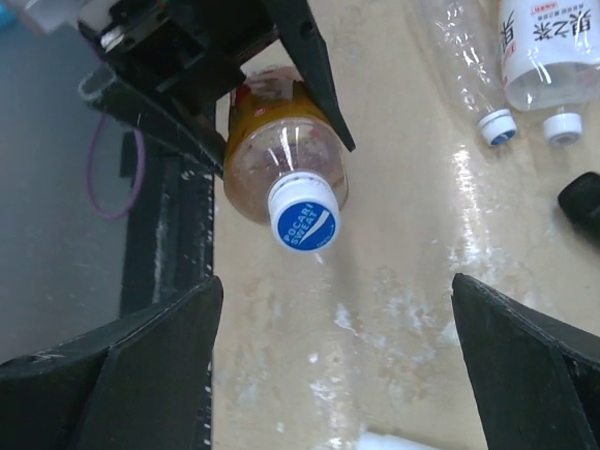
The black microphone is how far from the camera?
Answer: 32 cm or so.
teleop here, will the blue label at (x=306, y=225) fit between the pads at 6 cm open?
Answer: Yes.
